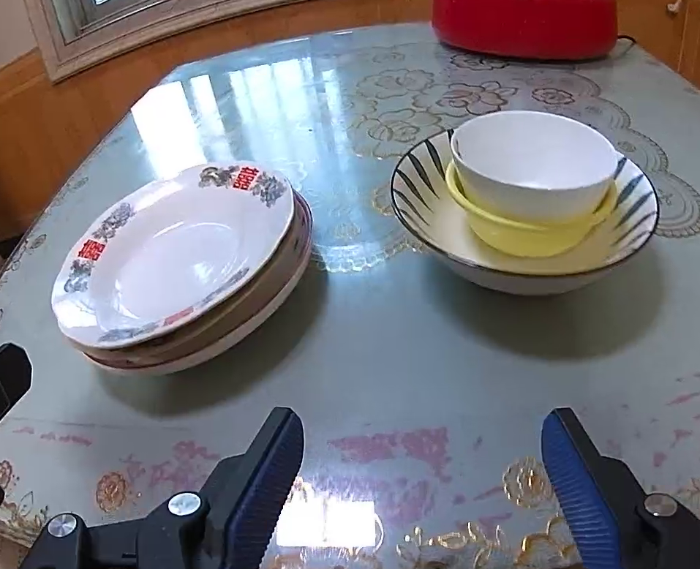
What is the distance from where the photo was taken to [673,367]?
0.697ft

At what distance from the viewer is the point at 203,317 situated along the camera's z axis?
0.796 ft

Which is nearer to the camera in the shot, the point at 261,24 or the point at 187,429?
the point at 187,429

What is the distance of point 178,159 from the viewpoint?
517mm

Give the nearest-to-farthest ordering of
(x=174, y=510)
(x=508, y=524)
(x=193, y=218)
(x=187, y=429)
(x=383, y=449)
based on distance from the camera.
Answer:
(x=174, y=510), (x=508, y=524), (x=383, y=449), (x=187, y=429), (x=193, y=218)

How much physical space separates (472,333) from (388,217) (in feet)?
0.436

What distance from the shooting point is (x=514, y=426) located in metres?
0.215

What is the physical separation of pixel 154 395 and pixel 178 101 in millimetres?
600

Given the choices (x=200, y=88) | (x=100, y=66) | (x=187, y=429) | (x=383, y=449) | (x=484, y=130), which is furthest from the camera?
(x=100, y=66)

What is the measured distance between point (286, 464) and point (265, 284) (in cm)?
16.7

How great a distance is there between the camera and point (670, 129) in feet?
1.315

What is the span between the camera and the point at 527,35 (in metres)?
0.543

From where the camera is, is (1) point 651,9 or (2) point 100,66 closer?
(1) point 651,9

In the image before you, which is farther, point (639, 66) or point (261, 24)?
point (261, 24)

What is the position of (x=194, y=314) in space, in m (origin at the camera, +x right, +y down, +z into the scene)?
(-0.087, 0.016, 0.239)

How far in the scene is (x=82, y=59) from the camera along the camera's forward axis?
138.7 centimetres

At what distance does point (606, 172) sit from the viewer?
23.9 centimetres

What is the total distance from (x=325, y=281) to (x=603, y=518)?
262mm

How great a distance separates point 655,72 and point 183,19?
1466mm

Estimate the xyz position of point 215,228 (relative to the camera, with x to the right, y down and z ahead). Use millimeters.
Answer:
(-106, -43, 339)

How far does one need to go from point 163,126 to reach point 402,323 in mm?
542

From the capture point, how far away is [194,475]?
0.228 meters

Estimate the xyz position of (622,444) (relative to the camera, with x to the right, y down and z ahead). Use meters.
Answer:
(0.139, 0.084, 0.191)
